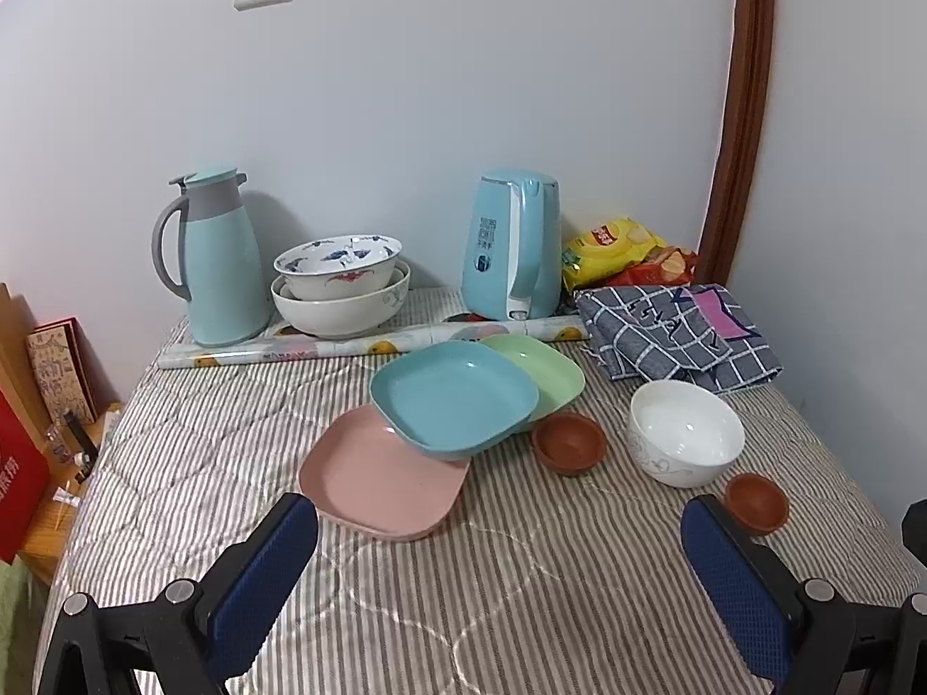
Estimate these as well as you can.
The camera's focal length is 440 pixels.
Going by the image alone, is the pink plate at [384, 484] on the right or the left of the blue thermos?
right
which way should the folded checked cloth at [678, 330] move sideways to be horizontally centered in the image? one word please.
left
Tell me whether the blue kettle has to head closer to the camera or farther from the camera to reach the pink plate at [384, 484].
closer
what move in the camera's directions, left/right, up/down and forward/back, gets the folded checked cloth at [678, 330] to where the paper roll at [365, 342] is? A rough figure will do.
41 centimeters to the left, 2 centimeters down, 3 centimeters back
